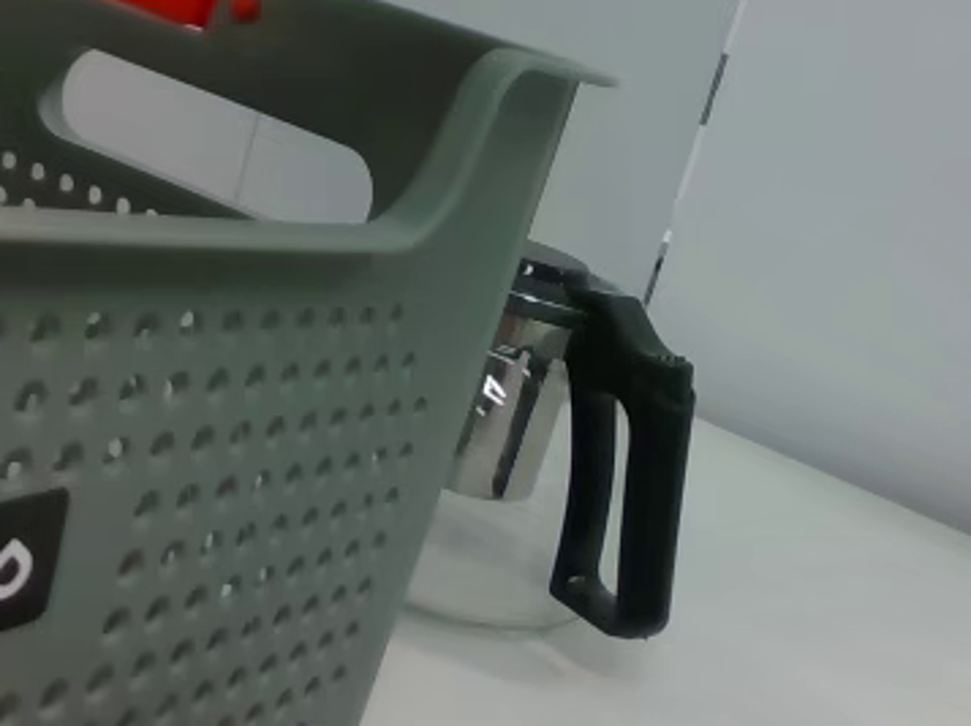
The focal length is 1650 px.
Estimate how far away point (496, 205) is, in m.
0.332
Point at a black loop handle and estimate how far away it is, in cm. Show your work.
Pixel: (618, 360)
Endpoints: (612, 634), (636, 300)
Span in pixels = √((636 - 612)² + (634 - 300)²) = 335 px
Real span ≈ 10.8 cm
Depth = focal length × real span / span in pixels = 1650 × 10.8 / 335 = 53.2 cm
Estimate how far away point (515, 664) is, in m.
0.537
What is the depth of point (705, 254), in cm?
96.4
